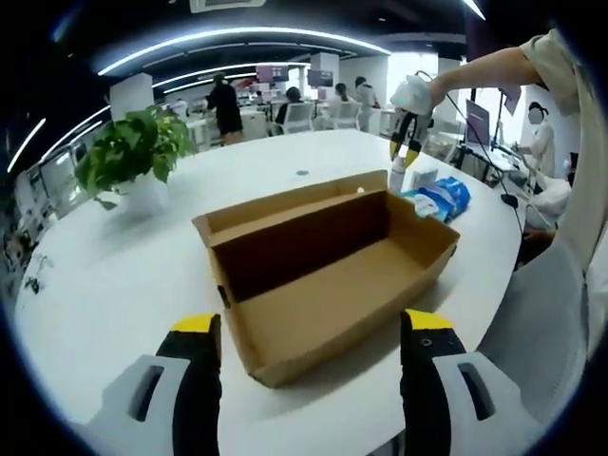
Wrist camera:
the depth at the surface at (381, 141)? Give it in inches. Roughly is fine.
40 inches.
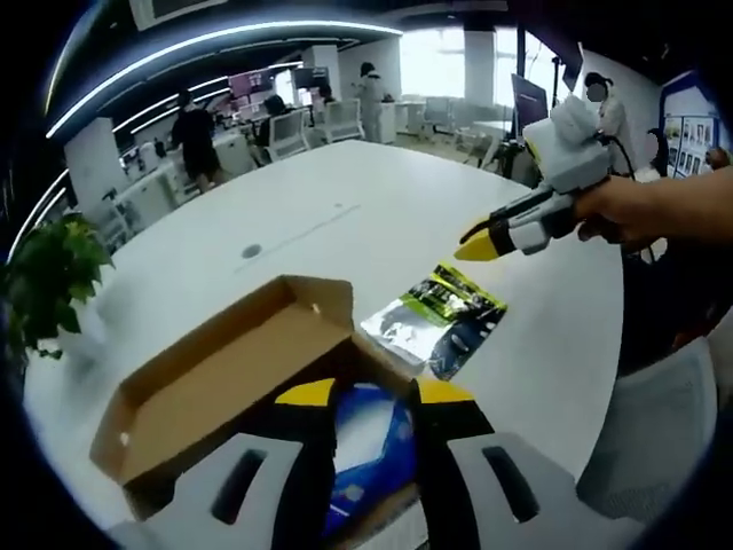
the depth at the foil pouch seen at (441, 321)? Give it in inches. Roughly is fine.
11 inches.
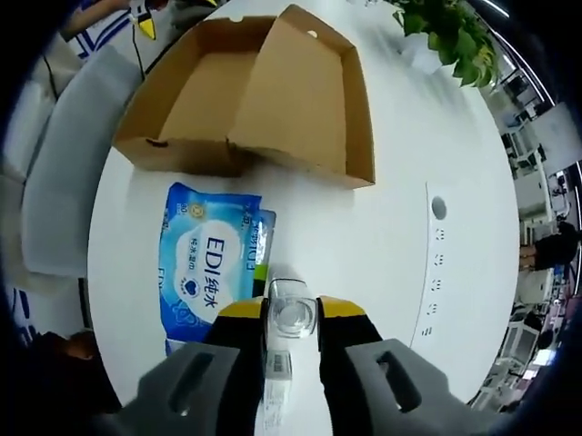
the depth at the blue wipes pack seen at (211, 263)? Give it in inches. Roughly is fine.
7 inches.
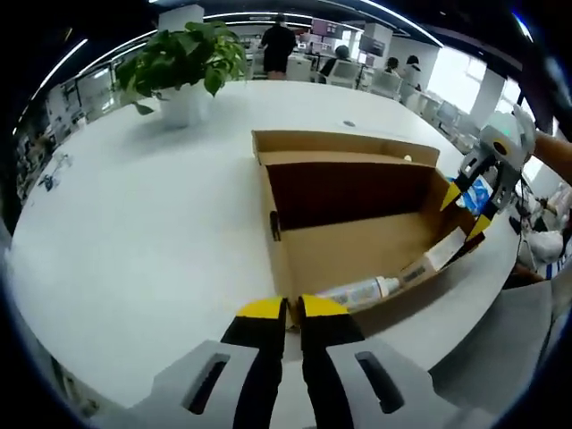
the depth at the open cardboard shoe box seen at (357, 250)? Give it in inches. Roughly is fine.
9 inches.
